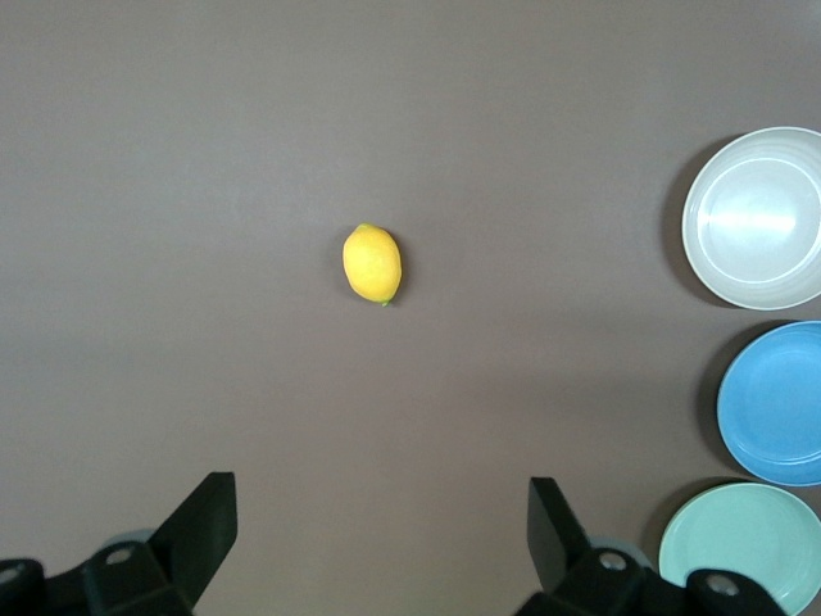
Operator: Which direction, right or left, would a robot push the blue plate at <771, 385> to get it to the lemon?
Robot: left
Operator: Is the lemon too wide for the jaws at an opening of 3 cm? Answer yes or no.
Robot: yes
Operator: Determine whether the mint green plate at <757, 531> must move left or right to become horizontally centred in the image.
Robot: left
Operator: As seen in the frame, should the mint green plate at <757, 531> be carried up or down to reach the blue plate at <771, 385>?
Robot: up
Operator: The blue plate at <771, 385> doesn't move. Which direction in the frame, up or down, does the lemon have to travel to reach it?
Robot: down
